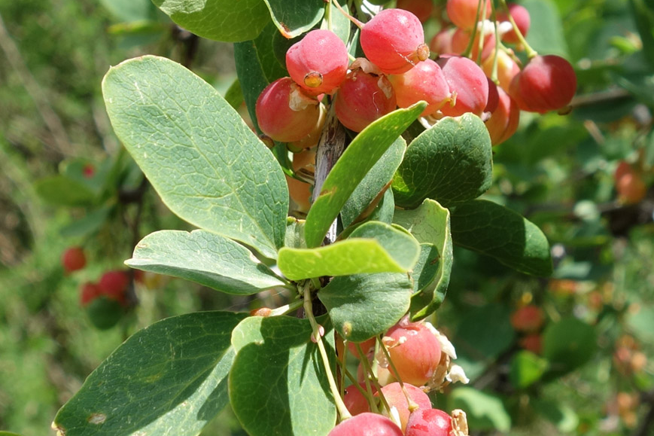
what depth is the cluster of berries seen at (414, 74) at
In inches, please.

4.9 inches

